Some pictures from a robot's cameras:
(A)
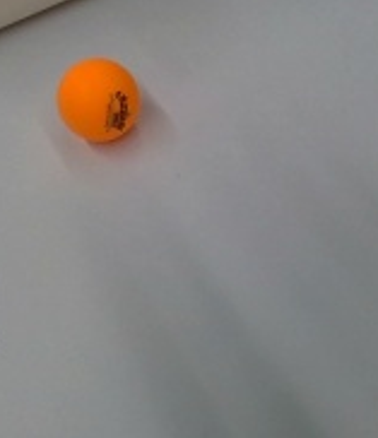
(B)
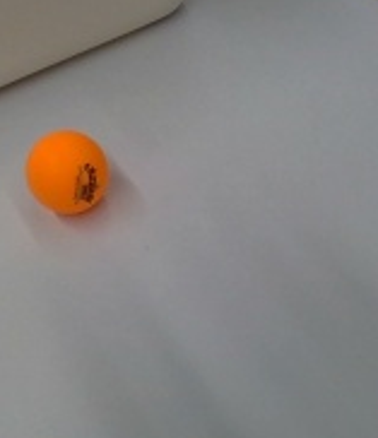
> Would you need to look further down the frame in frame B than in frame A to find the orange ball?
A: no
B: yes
B
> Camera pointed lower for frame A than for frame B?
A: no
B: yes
B
